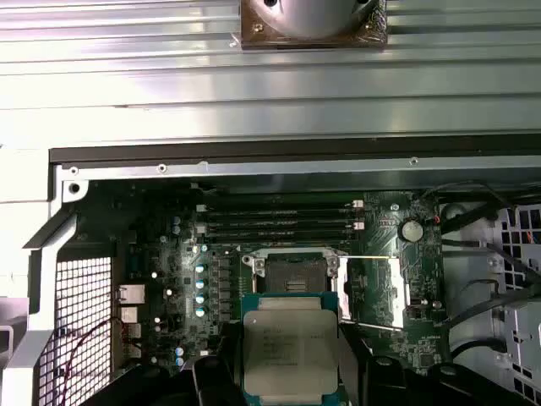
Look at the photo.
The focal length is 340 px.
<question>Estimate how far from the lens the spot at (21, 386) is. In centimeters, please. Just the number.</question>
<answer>18.4</answer>
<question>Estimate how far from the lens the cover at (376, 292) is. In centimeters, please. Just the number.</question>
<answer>32.1</answer>
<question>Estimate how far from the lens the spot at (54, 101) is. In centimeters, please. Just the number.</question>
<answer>37.4</answer>
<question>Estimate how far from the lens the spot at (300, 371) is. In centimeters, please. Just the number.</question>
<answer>14.7</answer>
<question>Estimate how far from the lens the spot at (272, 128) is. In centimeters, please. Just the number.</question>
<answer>36.3</answer>
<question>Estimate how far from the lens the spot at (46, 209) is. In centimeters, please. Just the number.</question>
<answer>18.5</answer>
